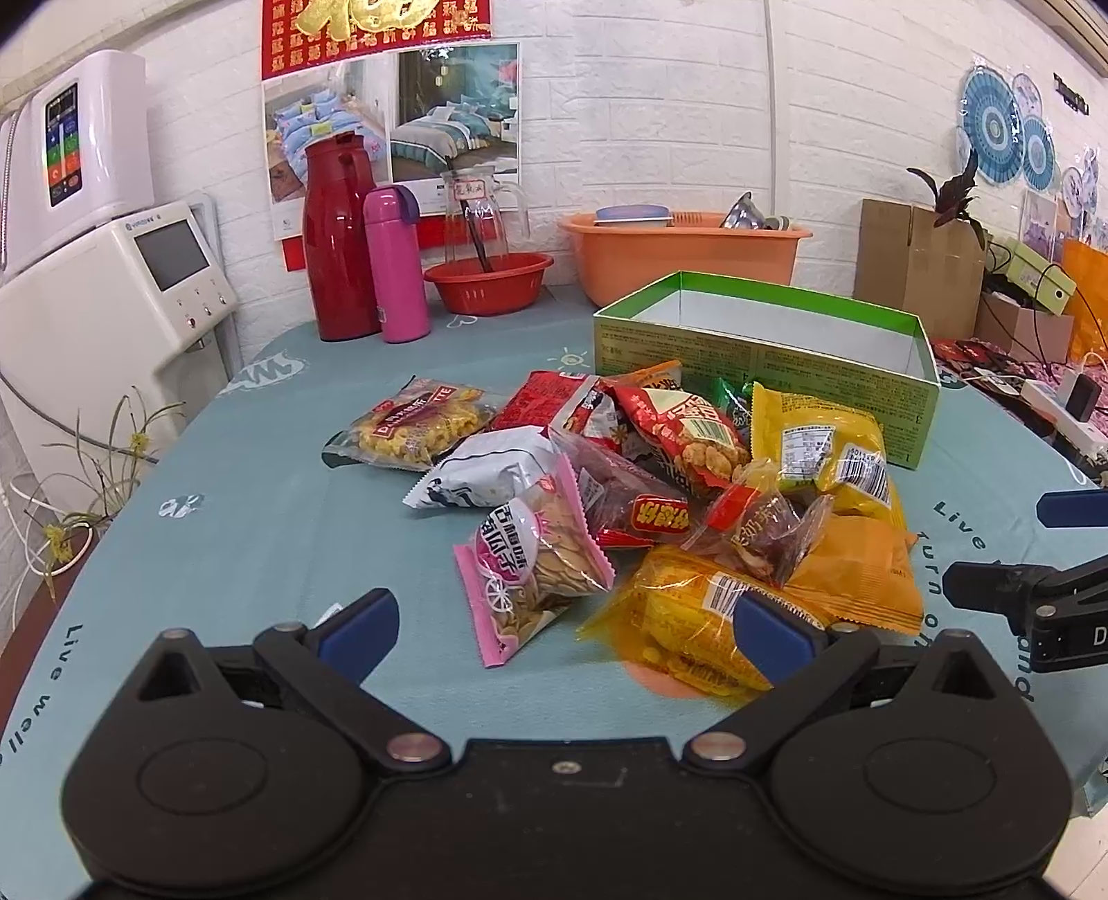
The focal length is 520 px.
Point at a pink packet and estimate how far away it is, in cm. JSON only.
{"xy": [532, 557], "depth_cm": 22.0}
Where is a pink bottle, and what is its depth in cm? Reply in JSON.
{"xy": [390, 208], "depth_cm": 51.4}
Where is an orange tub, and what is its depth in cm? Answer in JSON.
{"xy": [621, 260], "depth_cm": 57.3}
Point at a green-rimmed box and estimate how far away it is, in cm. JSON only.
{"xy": [840, 336], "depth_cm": 47.7}
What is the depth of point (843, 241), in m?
0.82
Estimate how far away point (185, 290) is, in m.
0.55
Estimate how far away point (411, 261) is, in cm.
56.5
